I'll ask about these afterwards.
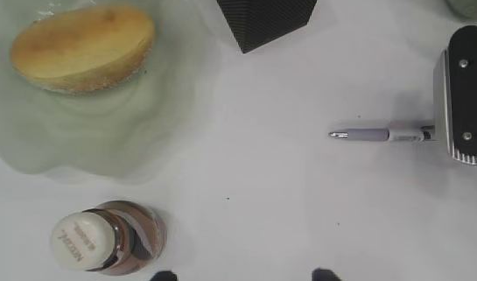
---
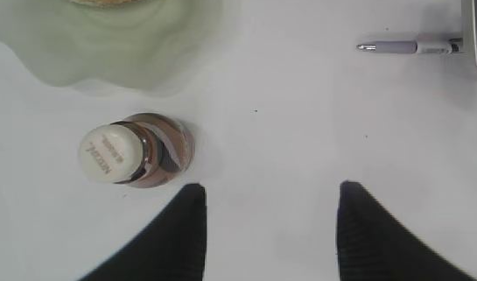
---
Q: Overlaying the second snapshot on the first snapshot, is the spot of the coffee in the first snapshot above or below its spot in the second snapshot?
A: below
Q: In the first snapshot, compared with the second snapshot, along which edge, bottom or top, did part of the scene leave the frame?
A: bottom
